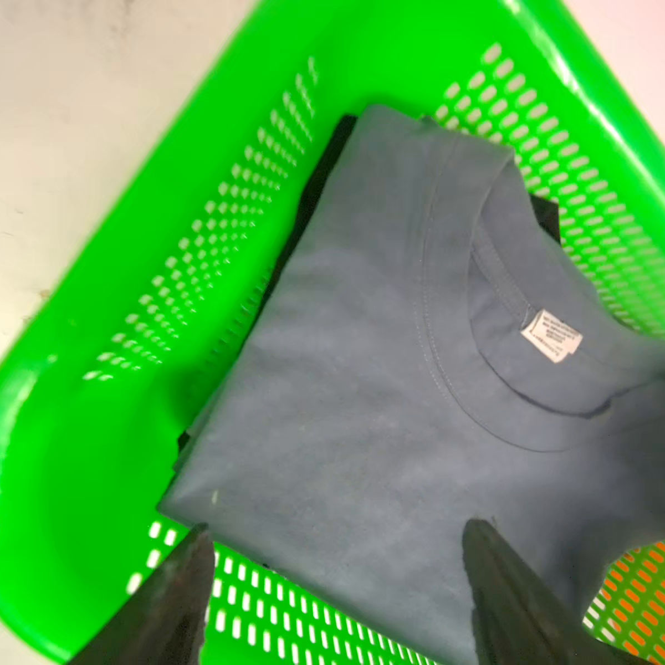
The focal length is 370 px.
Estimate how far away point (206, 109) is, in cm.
10.3
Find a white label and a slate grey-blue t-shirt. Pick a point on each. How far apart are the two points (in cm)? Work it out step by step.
White label: pixel (556, 338), depth ~ 19.3 cm
Slate grey-blue t-shirt: pixel (441, 389), depth ~ 18.7 cm
Gap across the image ~ 6.6 cm
Depth gap = 19.3 - 18.7 = 0.6 cm
Total distance = sqrt(gap across the image**2 + depth gap**2) = sqrt(6.6**2 + 0.6**2) = 6.6 cm
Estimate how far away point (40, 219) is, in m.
0.18
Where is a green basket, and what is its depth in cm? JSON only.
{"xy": [112, 370], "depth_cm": 13.3}
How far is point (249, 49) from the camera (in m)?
0.10
